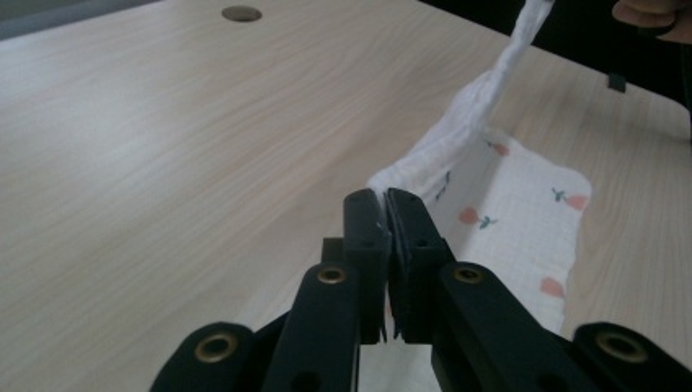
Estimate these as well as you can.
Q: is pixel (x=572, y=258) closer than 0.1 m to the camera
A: No
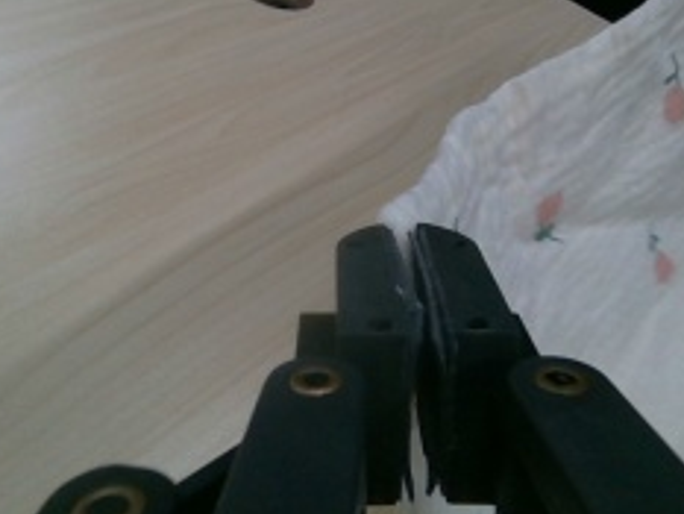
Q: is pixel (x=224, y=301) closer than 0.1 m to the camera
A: No
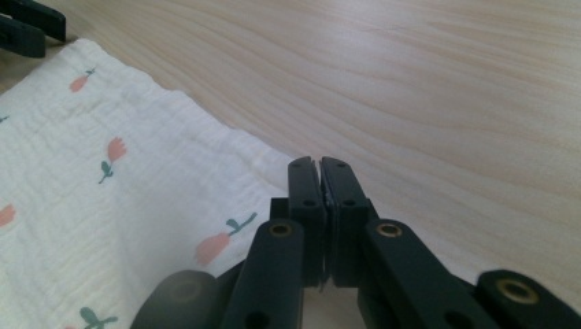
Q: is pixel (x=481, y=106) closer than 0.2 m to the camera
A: Yes
